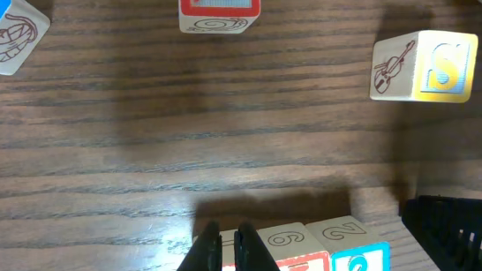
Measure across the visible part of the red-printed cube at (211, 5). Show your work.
Physical size ≈ 3.1 cm
Edges: (178, 5), (260, 5)
Apparent size = 260 − 178 = 82 px
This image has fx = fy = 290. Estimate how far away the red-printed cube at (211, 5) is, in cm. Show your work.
Depth = focal length × physical size ÷ apparent size = 290 × 3.1 ÷ 82 = 11.0 cm
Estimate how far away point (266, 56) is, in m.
0.141
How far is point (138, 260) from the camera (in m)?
0.144
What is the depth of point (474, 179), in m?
0.173
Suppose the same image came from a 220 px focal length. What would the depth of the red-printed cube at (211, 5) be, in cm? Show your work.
Depth = focal length × physical size ÷ apparent size = 220 × 3.1 ÷ 82 = 8.3 cm
